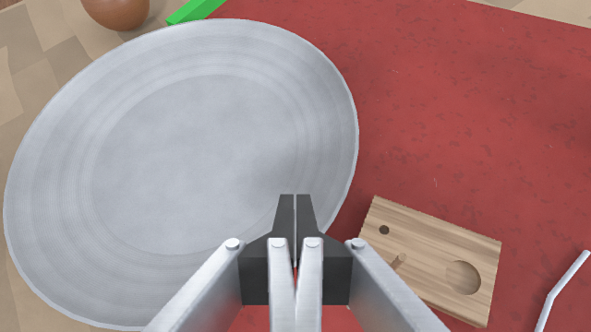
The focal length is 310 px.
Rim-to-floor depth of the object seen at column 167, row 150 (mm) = 27
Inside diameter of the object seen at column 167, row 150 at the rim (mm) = 267
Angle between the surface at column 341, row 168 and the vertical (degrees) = 54
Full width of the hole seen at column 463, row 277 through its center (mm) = 20
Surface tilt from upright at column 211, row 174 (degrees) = 90
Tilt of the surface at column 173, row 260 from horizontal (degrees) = 23
